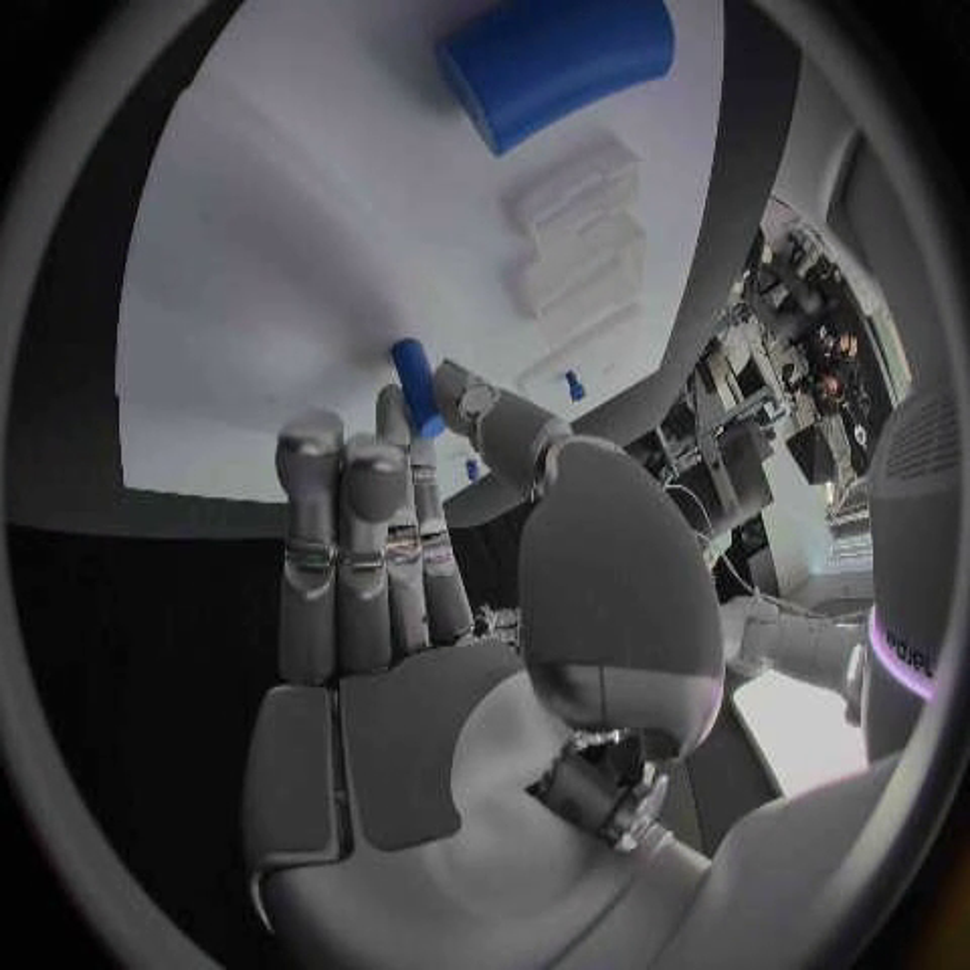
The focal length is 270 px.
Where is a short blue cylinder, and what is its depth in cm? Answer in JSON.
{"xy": [413, 364], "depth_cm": 12.3}
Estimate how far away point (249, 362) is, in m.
0.10
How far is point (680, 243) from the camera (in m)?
0.13
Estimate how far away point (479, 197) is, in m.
0.09
